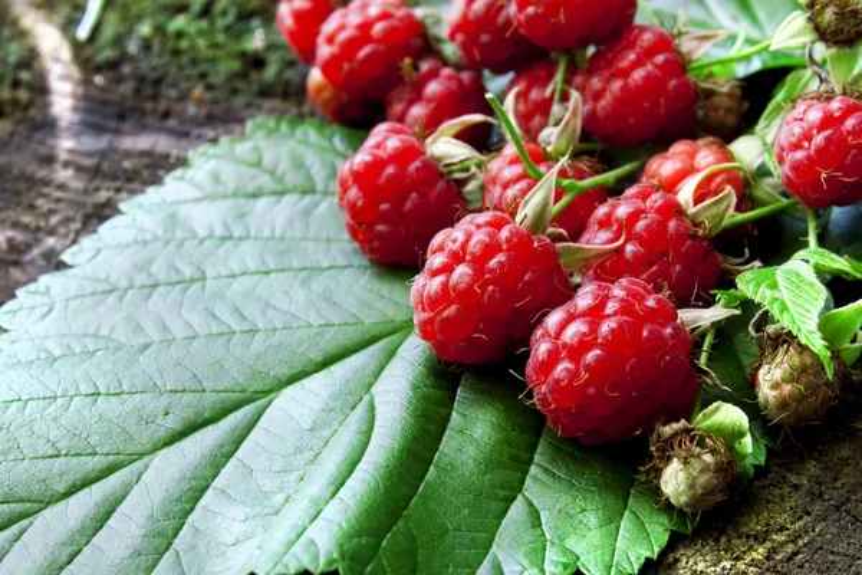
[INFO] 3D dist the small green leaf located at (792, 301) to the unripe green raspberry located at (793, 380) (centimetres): 1.2
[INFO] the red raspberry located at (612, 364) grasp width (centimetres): 2.0
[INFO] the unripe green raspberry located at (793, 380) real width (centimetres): 1.1
